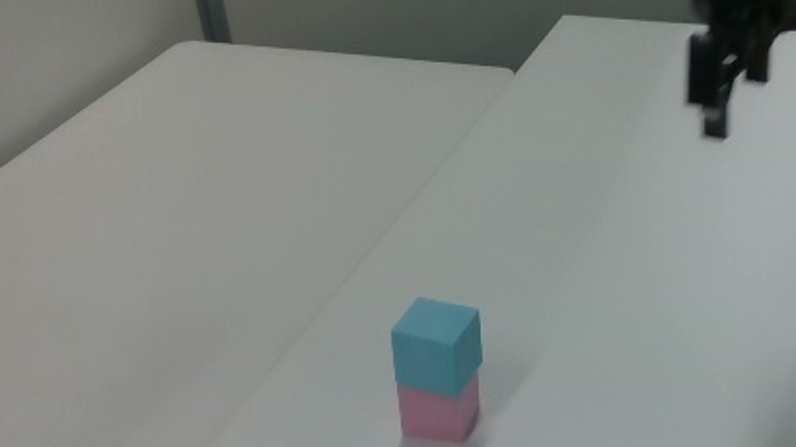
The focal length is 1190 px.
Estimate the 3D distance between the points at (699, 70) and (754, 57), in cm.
12.6
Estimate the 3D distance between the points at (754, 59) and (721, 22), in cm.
11.4
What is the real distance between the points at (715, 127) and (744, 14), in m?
0.093
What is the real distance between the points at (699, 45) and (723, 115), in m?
0.076
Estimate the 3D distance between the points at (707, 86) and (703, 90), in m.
0.013
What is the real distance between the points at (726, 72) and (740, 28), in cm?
3.6
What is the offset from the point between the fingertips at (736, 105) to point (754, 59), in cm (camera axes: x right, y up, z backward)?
1.8, 4.3, -1.1
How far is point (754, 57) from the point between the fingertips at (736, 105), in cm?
4.9
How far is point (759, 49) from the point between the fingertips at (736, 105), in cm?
5.4
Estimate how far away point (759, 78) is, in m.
1.052
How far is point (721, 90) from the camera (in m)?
0.947
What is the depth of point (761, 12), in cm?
96.6
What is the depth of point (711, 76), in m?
0.936
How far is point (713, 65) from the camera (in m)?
0.929
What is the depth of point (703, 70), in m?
0.936
